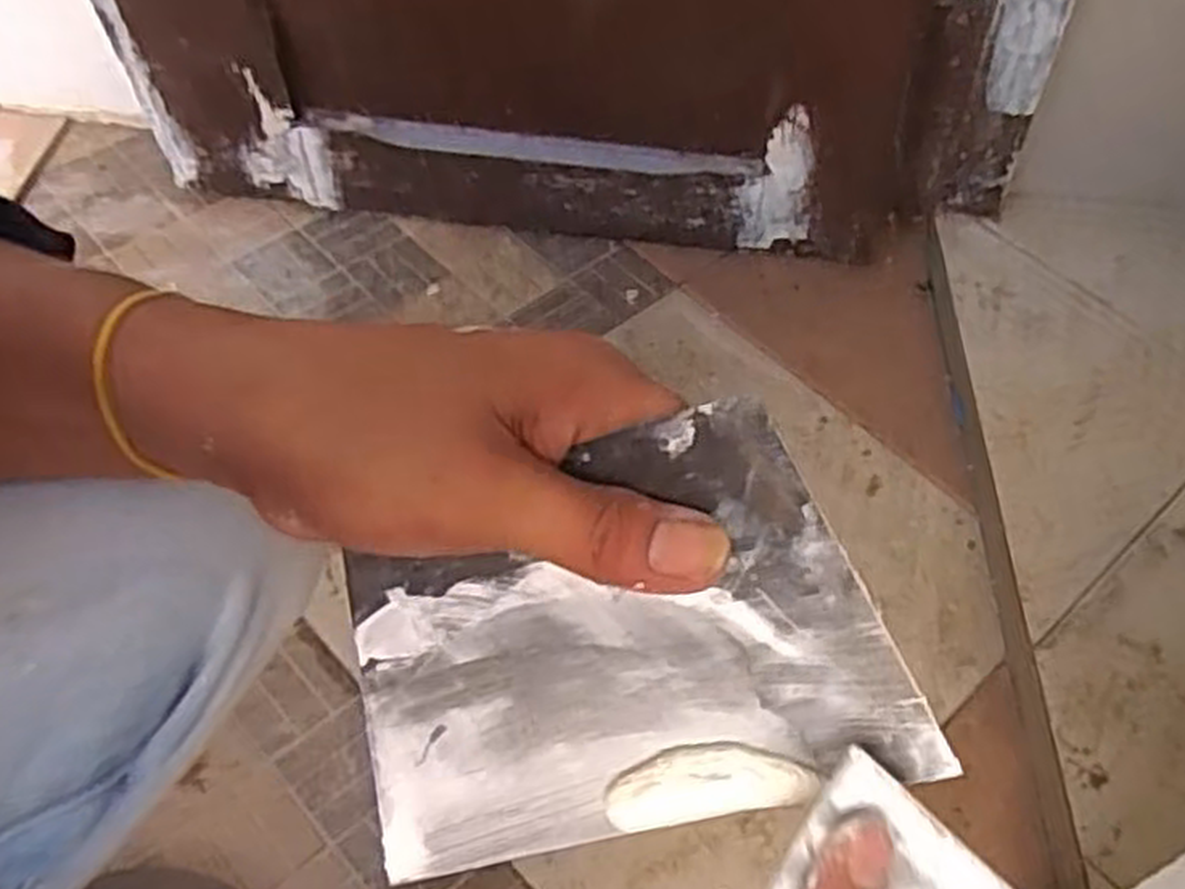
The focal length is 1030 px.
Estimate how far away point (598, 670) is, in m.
0.25
